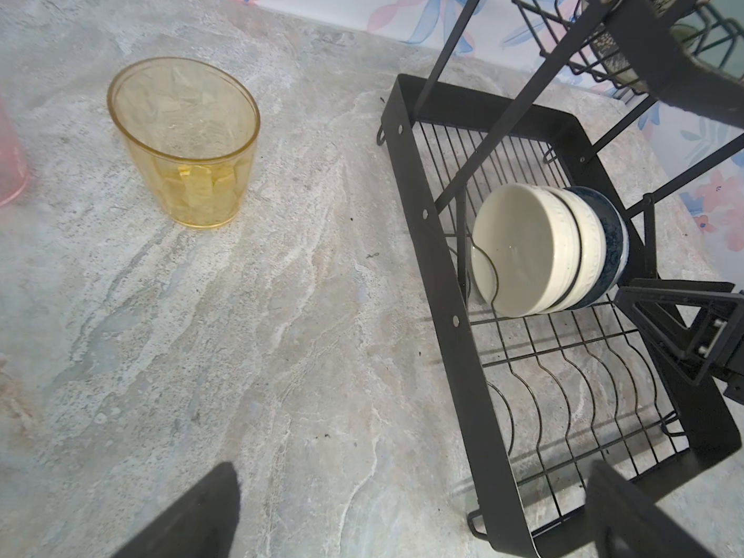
distance gripper fingertips→the white bowl at (524, 223) (m)? Number only. Answer: 0.26
whats the distance gripper tips -> the dish rack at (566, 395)
(in m) Number only. Answer: 0.32
